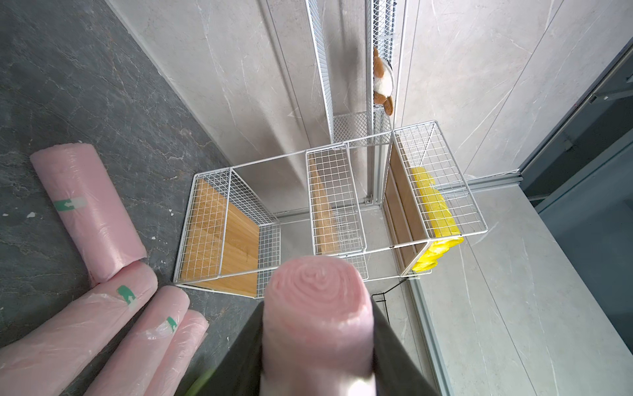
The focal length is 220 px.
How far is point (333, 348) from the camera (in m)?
0.065
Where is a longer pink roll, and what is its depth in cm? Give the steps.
Pixel: (317, 337)
Opposite edges: (263, 325), (373, 326)
Span in pixels = √((373 − 263)² + (326 − 325)²) = 110 px
Real span ≈ 3.5 cm
Distance from the camera = focal length × real span ÷ span in pixels = 220 × 3.5 ÷ 110 = 7.0 cm
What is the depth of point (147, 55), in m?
0.391
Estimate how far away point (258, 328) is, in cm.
7.8
